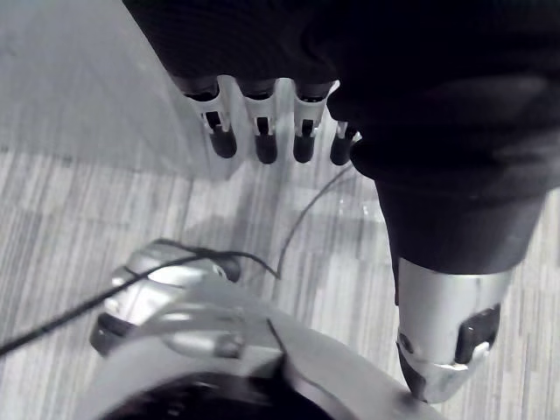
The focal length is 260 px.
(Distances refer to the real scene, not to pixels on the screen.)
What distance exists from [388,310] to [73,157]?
0.896 m

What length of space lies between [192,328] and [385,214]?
0.146 metres

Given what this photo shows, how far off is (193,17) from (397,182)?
6.1 cm

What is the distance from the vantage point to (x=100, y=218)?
60.6cm

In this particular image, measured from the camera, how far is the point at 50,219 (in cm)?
58.4

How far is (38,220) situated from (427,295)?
0.775 meters

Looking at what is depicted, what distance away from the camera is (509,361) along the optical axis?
0.869m

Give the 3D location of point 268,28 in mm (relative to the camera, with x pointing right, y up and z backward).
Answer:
(-5, 44, -62)

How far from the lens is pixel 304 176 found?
2.388 feet

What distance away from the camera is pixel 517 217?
0.054 meters

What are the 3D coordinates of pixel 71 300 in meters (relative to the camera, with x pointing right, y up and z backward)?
(-0.480, -0.184, -0.583)

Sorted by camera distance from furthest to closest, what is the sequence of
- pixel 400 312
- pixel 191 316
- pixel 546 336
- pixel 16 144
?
1. pixel 546 336
2. pixel 16 144
3. pixel 191 316
4. pixel 400 312

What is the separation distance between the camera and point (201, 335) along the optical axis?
157 mm

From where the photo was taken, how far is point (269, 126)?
165 millimetres

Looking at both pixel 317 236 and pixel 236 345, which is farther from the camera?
pixel 317 236

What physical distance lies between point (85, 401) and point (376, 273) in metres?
0.760

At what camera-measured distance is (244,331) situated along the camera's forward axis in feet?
0.546

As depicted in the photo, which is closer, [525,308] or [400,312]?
[400,312]

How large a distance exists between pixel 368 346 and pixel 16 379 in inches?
32.71

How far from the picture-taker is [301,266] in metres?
0.710

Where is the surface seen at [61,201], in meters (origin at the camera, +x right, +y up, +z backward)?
(-0.509, 0.034, -0.592)

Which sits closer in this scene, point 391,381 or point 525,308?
point 391,381

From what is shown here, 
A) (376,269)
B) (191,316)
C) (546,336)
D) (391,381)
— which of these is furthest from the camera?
(546,336)
